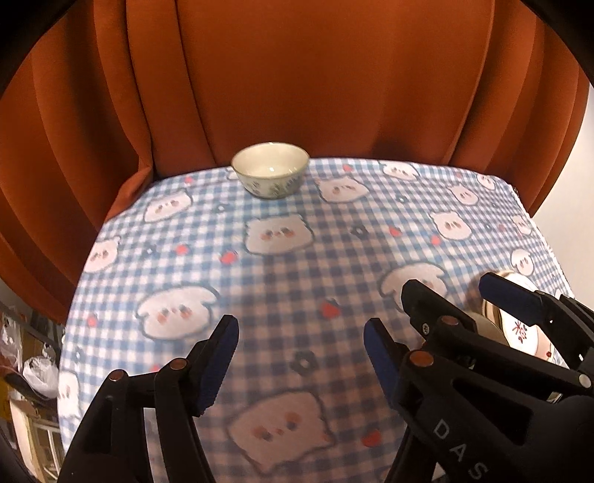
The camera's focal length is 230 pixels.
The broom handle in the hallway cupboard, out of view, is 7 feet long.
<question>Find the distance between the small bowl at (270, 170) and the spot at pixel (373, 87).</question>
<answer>roughly 26.4 cm</answer>
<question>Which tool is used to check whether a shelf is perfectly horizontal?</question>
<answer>A spirit level</answer>
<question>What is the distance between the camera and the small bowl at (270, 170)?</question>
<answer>roughly 38.6 cm</answer>
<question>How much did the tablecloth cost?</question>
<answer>I can't tell the tablecloth's price from the photo.</answer>
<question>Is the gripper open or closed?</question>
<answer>The gripper is open, with its fingers spread apart.</answer>
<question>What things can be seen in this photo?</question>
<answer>Bowls, checked tablecloth, orange-brown curtain, black gripper, plastic bags</answer>
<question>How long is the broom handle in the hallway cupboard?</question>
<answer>7 feet</answer>
